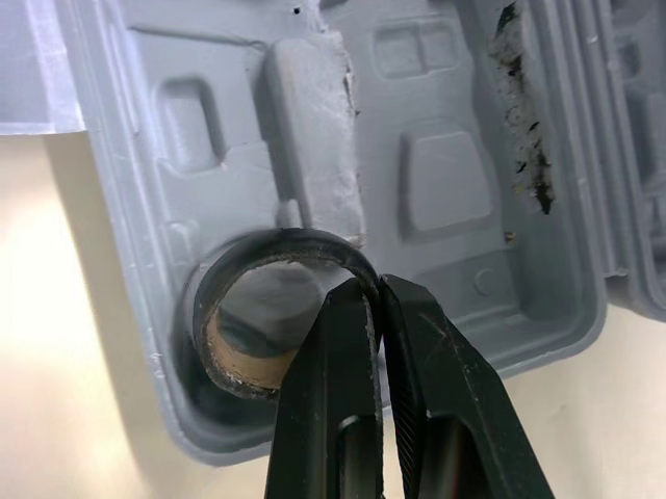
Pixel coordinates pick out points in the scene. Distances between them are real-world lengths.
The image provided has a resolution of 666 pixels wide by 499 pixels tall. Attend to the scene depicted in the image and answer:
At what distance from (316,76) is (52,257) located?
0.08 m

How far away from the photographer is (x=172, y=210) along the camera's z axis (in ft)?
0.31

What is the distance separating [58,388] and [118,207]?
47 millimetres

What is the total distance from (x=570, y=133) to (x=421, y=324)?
7.4 cm

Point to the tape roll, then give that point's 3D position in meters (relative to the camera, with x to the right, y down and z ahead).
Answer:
(275,313), at (-0.015, 0.015, 0.100)

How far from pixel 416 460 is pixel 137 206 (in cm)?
7.5

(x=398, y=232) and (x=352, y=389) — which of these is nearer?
(x=352, y=389)

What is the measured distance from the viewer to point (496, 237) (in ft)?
0.38

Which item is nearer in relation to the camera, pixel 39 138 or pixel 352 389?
pixel 352 389

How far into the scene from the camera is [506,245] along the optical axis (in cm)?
11.7

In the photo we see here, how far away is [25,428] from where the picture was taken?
96mm

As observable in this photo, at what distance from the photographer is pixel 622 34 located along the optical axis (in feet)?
0.40

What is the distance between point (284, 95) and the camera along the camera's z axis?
0.10m

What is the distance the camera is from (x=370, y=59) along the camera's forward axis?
0.11m

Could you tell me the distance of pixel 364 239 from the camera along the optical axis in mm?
105

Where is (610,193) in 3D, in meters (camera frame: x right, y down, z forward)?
(0.076, -0.016, 0.114)

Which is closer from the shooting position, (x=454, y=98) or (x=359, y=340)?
(x=359, y=340)

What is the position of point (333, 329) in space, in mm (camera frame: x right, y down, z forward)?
(0, 14, 76)
